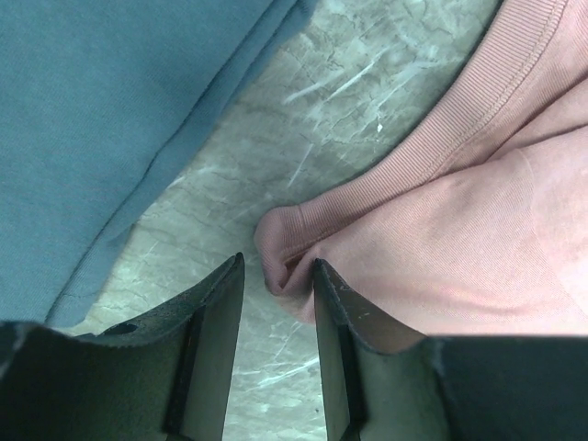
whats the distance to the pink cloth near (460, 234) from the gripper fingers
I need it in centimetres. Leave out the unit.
8.1
